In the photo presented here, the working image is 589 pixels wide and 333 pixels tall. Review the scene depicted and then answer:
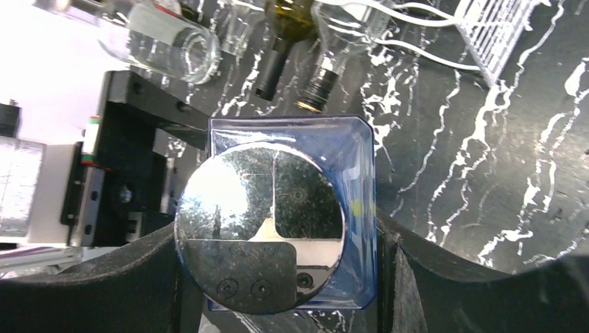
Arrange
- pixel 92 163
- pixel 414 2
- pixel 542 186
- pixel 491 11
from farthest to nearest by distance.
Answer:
pixel 414 2 → pixel 491 11 → pixel 542 186 → pixel 92 163

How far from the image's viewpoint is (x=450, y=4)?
1.072 feet

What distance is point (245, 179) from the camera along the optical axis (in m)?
0.091

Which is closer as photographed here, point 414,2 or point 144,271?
point 144,271

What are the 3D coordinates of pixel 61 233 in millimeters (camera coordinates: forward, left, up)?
(188, 131, -38)

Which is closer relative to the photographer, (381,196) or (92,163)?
(92,163)

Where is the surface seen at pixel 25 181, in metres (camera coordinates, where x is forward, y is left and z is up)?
(0.164, 0.132, -0.007)

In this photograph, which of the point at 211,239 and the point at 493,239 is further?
the point at 493,239

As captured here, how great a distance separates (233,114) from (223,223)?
438 millimetres

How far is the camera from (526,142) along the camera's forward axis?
11.10 inches

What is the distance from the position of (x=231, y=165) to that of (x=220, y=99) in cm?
46.6

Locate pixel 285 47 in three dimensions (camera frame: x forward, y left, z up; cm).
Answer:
(39.3, 1.1, 14.1)

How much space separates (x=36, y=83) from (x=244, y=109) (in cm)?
47.1

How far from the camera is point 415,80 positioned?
1.131 ft

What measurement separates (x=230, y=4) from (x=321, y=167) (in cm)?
52.2

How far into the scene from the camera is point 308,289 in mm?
87

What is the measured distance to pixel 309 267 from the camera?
87mm

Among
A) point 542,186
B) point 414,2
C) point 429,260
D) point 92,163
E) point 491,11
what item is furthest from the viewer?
point 414,2

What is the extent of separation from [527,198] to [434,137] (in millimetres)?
98

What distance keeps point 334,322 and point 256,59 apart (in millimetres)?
372

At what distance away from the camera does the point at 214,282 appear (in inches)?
3.52

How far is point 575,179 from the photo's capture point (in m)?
0.260

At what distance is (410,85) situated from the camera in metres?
0.348
